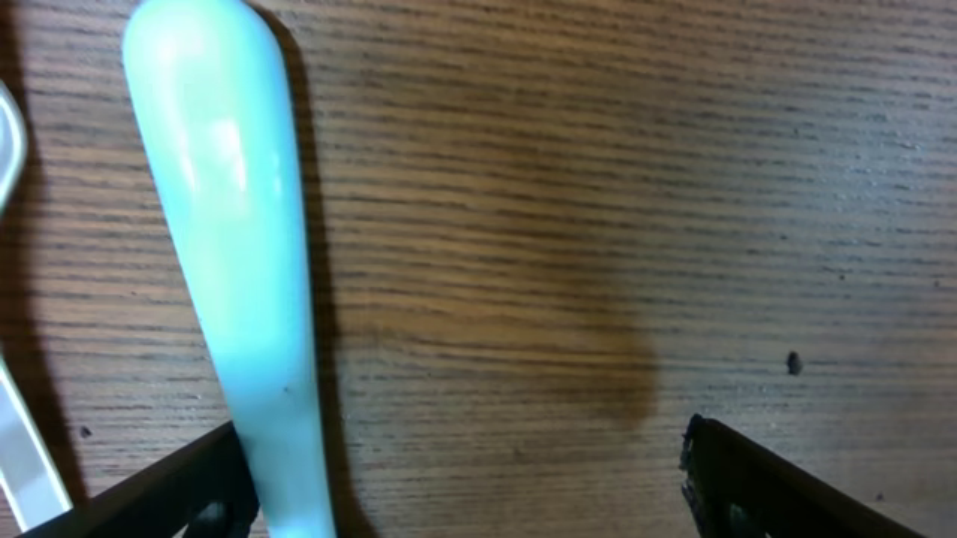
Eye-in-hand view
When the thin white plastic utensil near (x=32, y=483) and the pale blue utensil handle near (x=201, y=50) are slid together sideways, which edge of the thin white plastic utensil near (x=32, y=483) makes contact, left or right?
Right
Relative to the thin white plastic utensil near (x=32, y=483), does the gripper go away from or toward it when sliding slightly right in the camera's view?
Away from
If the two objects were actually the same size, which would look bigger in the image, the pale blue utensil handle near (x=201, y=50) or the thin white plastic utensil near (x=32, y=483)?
The pale blue utensil handle
